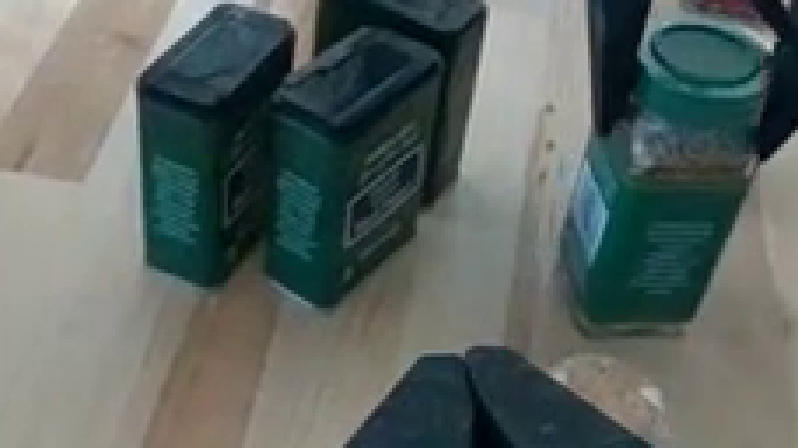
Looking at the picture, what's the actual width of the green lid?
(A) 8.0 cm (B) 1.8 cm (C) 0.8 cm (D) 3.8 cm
(D) 3.8 cm
